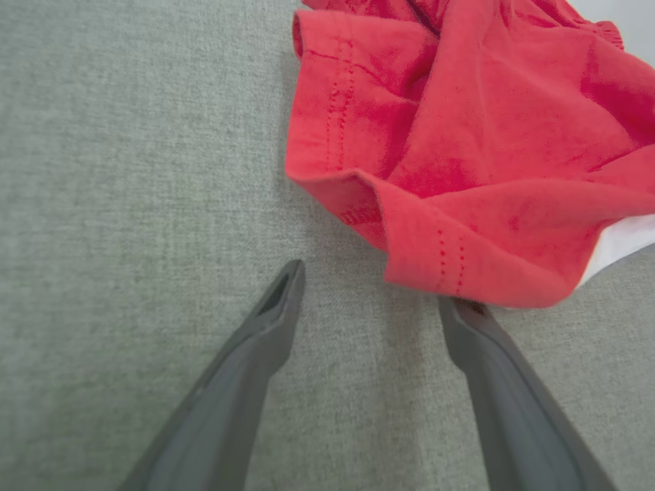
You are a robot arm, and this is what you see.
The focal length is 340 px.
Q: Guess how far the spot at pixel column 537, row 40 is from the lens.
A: 163mm
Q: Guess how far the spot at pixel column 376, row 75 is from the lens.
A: 115mm
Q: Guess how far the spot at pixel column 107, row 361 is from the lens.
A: 79mm
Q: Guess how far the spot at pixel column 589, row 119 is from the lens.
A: 148mm
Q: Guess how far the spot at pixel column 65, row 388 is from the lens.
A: 76mm
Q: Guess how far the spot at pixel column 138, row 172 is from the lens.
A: 96mm
